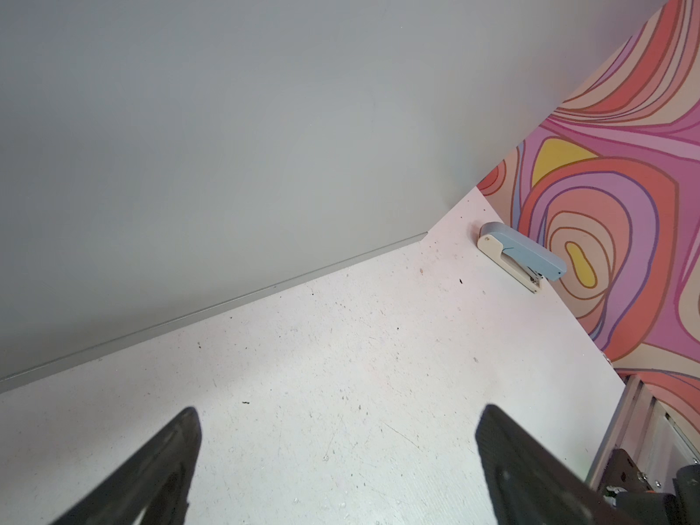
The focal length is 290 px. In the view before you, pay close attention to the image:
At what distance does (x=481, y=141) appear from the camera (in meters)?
0.278

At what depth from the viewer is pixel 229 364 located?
268 mm

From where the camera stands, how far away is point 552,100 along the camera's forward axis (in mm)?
289

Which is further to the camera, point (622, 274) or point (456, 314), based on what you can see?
point (622, 274)

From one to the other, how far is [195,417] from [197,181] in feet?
0.315

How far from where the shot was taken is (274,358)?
289 millimetres

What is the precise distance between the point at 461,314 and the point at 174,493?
0.423 m

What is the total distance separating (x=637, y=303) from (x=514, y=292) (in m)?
0.236

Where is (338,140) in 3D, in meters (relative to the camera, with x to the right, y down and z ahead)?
(-0.007, -0.065, 0.167)

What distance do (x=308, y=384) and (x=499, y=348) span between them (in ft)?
1.003

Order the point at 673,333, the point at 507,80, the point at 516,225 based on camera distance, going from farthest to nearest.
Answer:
the point at 516,225, the point at 673,333, the point at 507,80

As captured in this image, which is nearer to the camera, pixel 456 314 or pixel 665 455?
pixel 456 314

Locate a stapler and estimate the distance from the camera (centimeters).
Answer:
(518, 256), 53.6 centimeters

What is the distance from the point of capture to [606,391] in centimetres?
51.9

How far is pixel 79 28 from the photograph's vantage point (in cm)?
7.3

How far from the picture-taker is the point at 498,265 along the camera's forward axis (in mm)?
557

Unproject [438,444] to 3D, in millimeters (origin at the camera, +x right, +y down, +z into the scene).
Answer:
(96, 186, 328)

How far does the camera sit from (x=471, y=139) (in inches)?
10.35
